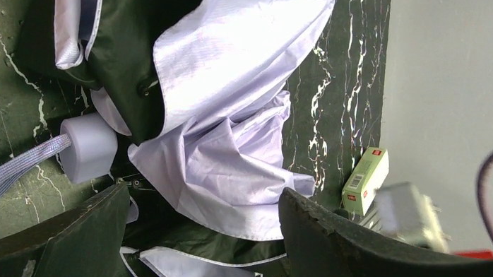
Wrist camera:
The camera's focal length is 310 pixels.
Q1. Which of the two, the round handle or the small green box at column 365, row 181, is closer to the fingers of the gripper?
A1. That's the round handle.

